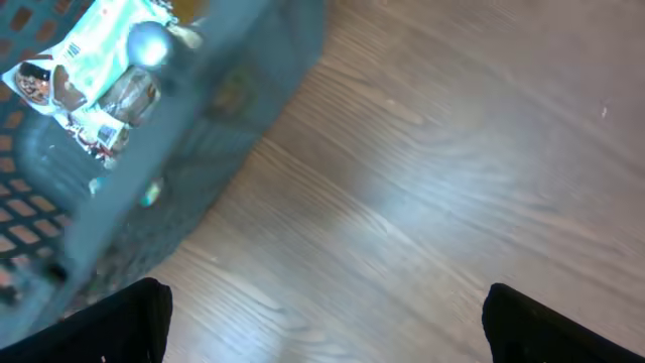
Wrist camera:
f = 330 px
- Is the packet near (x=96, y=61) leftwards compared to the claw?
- yes
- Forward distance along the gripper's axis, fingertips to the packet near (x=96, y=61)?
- About 0.268m, forward only.
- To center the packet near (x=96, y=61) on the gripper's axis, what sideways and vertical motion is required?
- Go 0.224m left and 0.039m up.
